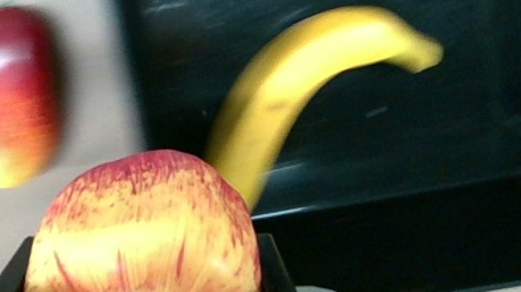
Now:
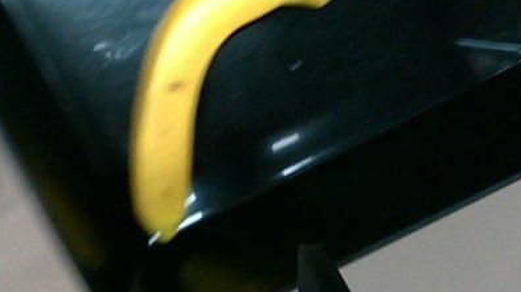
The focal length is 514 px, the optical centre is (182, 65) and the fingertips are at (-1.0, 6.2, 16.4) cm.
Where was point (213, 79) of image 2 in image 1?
[307, 107]
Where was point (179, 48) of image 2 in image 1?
[290, 74]
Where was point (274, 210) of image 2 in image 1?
[323, 233]
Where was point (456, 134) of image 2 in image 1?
[499, 216]
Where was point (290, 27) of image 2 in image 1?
[385, 74]
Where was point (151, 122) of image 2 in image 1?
[243, 132]
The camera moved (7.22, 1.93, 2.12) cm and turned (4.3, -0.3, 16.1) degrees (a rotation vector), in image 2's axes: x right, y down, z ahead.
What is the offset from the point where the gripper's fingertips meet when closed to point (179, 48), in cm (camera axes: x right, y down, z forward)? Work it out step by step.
Match in image 1: (290, 74)
Lens distortion: small
Corrected for the turn = (290, 74) rotated by (-4.3, 0.3, -16.1) degrees = (297, 81)
Disparity in x = 297 - 179 = 118 px
Pixels from centre = 297 - 182 = 115 px
Depth = (focal length * move right - pixels from centre * move ahead) / disparity = (514 * 7.22 - 115 * 2.12) / 118 = (3711.08 - 243.8) / 118 = 3467.28 / 118 = 29.4 cm
Right of the camera = (x - centre x) * depth / focal length = (179 - 182) * 29.4 / 514 = -0.2 cm
Down from the camera = (y - centre y) * depth / focal length = (48 - 65) * 29.4 / 514 = -1.0 cm
Offset = (right, down, depth) - fingertips = (-0.2, -1.0, 29.4) - (-1.0, 6.2, 16.4) = (0.8, -7.2, 13.0) cm
Between the fingers? no
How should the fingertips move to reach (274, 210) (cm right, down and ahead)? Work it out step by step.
Match in image 1: (323, 233)
Lens distortion: small
Corrected for the turn = (323, 233) rotated by (-4.3, 0.3, -16.1) degrees = (377, 229)
Disparity in x = 377 - 274 = 103 px
Pixels from centre = 377 - 182 = 195 px
Depth = (focal length * move right - pixels from centre * move ahead) / disparity = (514 * 7.22 - 195 * 2.12) / 103 = (3711.08 - 413.4) / 103 = 3297.68 / 103 = 32.0 cm
Right of the camera = (x - centre x) * depth / focal length = (274 - 182) * 32.0 / 514 = 5.7 cm
Down from the camera = (y - centre y) * depth / focal length = (210 - 65) * 32.0 / 514 = 9.0 cm
Offset = (right, down, depth) - fingertips = (5.7, 9.0, 32.0) - (-1.0, 6.2, 16.4) = (6.7, 2.8, 15.6) cm
Between the fingers? no
